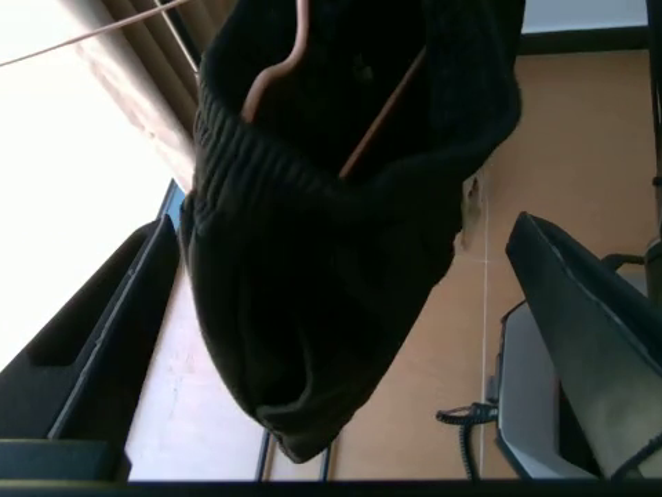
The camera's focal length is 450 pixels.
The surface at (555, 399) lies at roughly 2.9 feet from the camera.
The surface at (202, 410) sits 4.0 feet from the camera.
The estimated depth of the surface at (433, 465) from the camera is 3.5 feet.
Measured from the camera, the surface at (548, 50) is 5.2 feet away.
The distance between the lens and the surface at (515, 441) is 2.9 feet.
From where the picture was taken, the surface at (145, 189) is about 4.6 feet away.
